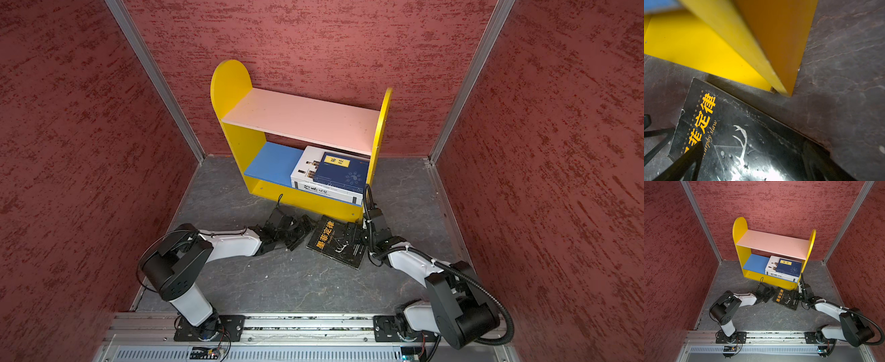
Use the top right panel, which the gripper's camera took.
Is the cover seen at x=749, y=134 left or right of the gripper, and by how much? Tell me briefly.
For the cover seen at x=749, y=134: 0.1 cm to the left.
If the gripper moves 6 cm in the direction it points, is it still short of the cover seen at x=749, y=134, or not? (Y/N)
N
